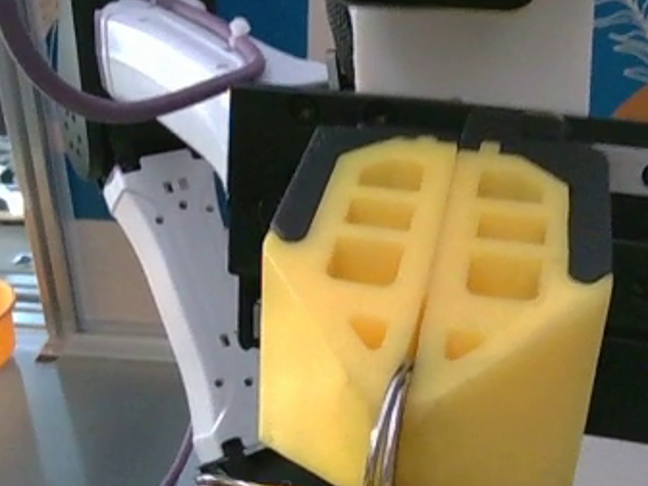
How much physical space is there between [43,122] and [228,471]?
0.41 meters

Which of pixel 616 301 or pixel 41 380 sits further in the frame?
pixel 41 380

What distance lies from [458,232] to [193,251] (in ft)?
1.23

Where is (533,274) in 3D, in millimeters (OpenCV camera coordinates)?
(29, 4, 105)

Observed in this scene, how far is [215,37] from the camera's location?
39.6 centimetres

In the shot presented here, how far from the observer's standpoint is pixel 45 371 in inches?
29.65

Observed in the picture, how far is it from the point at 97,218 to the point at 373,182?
67.5 cm

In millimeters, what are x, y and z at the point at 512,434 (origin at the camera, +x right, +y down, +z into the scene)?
(24, 25, 95)

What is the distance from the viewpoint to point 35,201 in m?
0.74

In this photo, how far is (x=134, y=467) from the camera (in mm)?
641

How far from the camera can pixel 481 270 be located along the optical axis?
0.11 meters

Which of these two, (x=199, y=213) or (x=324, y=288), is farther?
(x=199, y=213)

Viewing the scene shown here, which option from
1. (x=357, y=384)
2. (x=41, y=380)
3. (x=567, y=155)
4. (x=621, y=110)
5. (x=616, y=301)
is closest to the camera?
(x=357, y=384)

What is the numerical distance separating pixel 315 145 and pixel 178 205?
354mm

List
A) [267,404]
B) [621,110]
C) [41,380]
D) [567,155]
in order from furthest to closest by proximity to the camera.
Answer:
[41,380] > [621,110] > [567,155] > [267,404]

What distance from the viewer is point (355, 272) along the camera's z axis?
0.361 feet

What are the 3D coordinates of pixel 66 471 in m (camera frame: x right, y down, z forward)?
(-0.217, 0.193, 0.635)

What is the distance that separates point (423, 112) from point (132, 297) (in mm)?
695

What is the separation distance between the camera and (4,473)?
0.63m

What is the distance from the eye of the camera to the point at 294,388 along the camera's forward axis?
4.05 inches

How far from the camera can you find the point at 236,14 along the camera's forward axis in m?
0.67

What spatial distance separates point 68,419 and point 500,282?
65.8 cm

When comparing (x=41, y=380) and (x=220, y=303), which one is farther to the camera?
(x=41, y=380)
